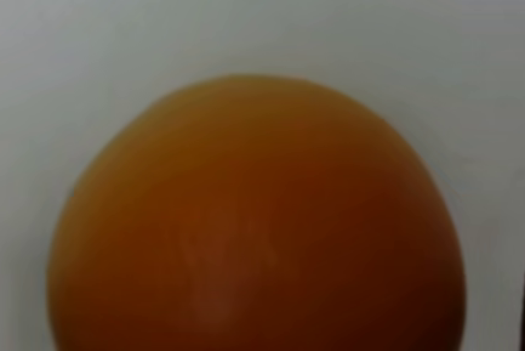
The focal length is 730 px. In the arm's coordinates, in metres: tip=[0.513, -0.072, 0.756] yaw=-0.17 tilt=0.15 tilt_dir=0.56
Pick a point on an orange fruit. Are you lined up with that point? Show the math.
Orange fruit: at (247, 221)
Spot straight below the gripper: (256, 292)
Error right in the image ≈ -0.004 m
Error up in the image ≈ 0.022 m
Image right, in the arm's axes = (cos(yaw), sin(yaw)) = (cos(-0.17), sin(-0.17)) = (0.986, -0.169)
Image up, in the arm's axes = (-sin(yaw), cos(yaw)) = (0.169, 0.986)
Move = error right × image right + error up × image up = -0.004 × (0.986, -0.169) + 0.022 × (0.169, 0.986) = (0.000, 0.022) m
Goal = tip + move = (0.513, -0.072) + (0.000, 0.022) = (0.513, -0.050) m
Distance to move = √(0.000² + 0.022²) = 0.022 m
Lined up (within 0.02 m)? 0.022 ≥ 0.02, so no
